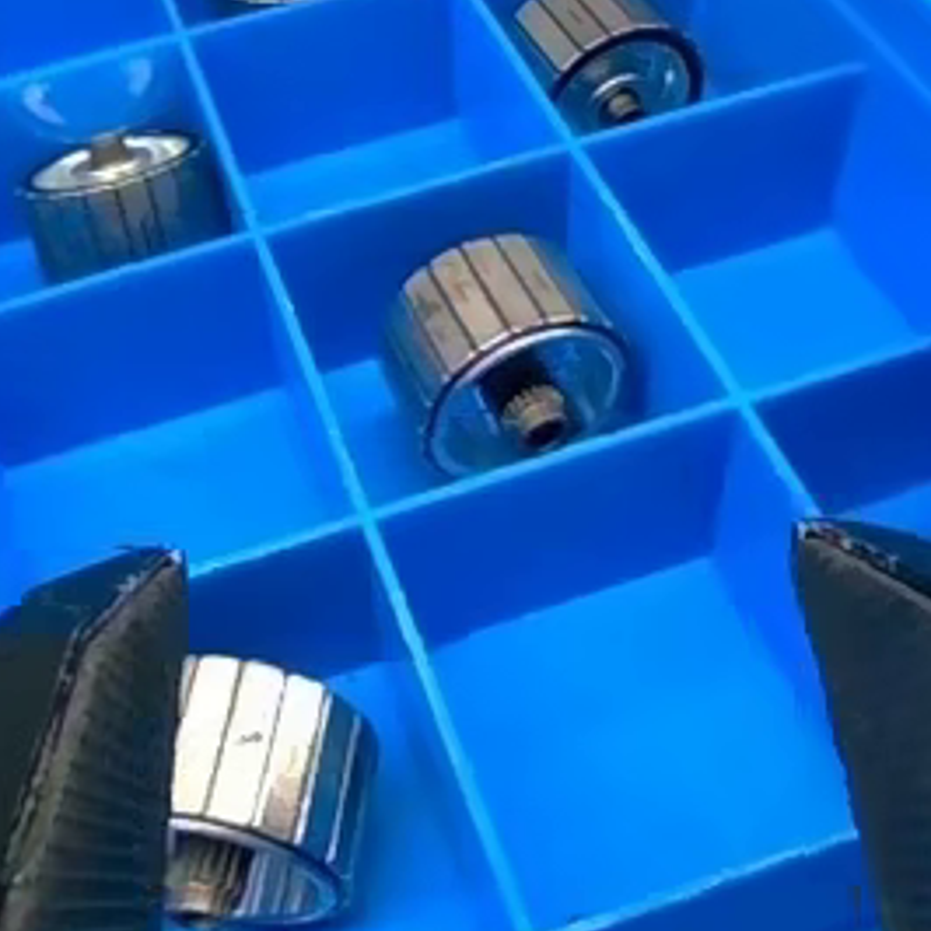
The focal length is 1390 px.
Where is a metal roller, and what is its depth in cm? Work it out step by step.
Position in the image: (274, 764)
Edges: (262, 924), (283, 670)
Size in pixels = sqrt((283 - 262)^2 + (924 - 670)^2) = 255 px
Actual size ≈ 3.0 cm
Depth = focal length * actual size / size in pixels = 1390 * 3.0 / 255 = 16.4 cm
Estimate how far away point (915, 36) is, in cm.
20.1
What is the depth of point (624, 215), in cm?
20.1
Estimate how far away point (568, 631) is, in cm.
19.4
